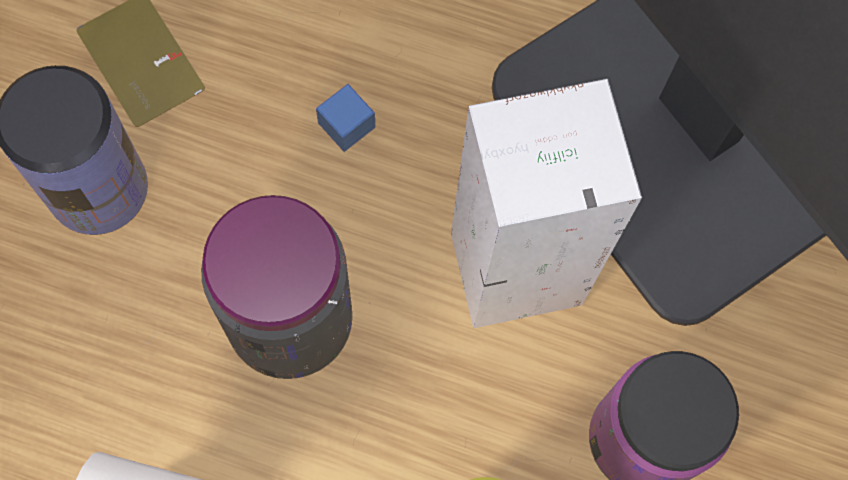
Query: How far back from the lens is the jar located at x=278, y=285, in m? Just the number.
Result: 0.684
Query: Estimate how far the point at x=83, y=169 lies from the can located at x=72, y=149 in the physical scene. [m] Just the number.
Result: 0.014
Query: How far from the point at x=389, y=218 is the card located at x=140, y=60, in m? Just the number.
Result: 0.203
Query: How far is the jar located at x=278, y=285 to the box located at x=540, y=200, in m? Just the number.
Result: 0.155
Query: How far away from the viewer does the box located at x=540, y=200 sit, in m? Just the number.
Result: 0.621
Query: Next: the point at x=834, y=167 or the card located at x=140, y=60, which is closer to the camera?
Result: point at x=834, y=167
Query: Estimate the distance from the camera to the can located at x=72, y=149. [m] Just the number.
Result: 0.716
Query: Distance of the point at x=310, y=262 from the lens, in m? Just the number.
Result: 0.688
